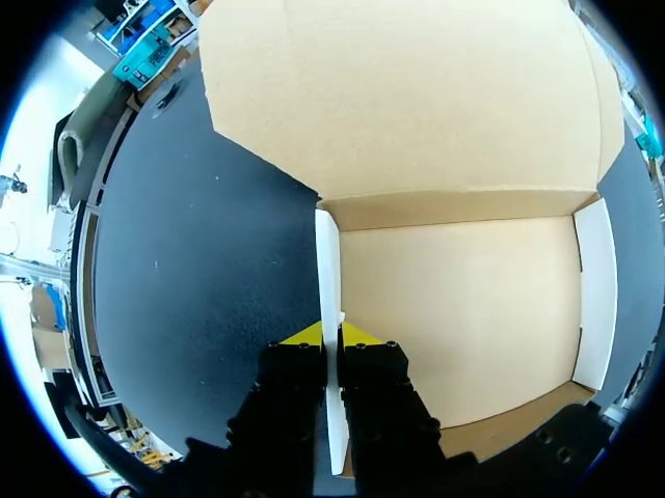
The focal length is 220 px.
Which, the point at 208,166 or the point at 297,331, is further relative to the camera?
the point at 208,166

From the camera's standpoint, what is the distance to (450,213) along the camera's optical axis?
10.3cm

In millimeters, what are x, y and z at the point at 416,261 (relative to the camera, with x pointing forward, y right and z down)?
(112, 44, 10)

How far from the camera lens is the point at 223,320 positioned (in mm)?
133

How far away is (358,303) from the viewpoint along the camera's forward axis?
0.115m

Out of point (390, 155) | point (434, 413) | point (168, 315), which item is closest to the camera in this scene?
point (390, 155)

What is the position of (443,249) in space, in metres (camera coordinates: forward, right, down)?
(0.110, 0.060, 0.003)

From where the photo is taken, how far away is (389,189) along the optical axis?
0.293ft

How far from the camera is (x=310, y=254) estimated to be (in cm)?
12.8

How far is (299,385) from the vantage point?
61mm

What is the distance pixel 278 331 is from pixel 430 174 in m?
0.117

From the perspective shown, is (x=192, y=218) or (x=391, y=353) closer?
(x=391, y=353)

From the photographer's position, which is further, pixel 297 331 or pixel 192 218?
pixel 192 218

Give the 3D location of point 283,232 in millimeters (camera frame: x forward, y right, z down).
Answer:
(134, -32, -7)

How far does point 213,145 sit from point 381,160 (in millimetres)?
174

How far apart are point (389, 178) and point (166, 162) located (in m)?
0.252

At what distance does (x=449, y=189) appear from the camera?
0.086m

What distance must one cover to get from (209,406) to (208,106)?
0.312m

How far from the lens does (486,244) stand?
104 mm

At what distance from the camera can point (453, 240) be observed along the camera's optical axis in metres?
0.110

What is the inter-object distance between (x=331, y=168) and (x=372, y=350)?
0.235 ft

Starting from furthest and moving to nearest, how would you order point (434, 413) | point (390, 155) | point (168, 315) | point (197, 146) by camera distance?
point (197, 146) > point (168, 315) > point (434, 413) > point (390, 155)

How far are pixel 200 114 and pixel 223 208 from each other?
6.13 inches
